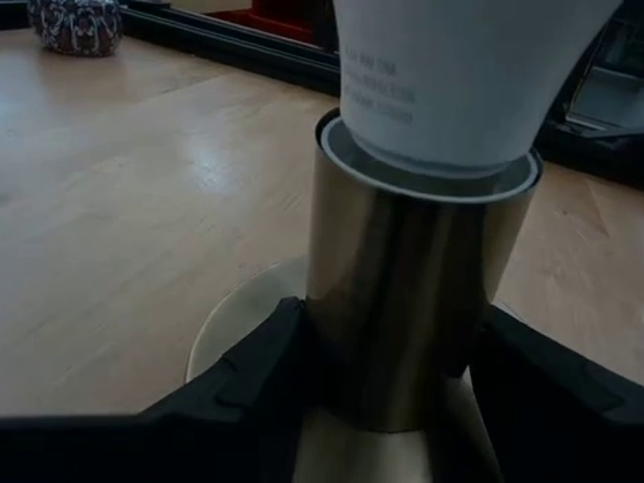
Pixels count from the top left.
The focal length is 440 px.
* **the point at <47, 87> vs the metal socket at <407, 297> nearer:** The metal socket at <407, 297>
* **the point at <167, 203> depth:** 20.1 cm
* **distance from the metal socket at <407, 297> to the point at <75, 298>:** 11.8 cm
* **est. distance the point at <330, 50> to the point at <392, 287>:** 37.4 cm
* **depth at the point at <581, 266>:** 21.2 cm
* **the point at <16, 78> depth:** 28.7 cm
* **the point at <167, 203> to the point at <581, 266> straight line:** 20.5 cm
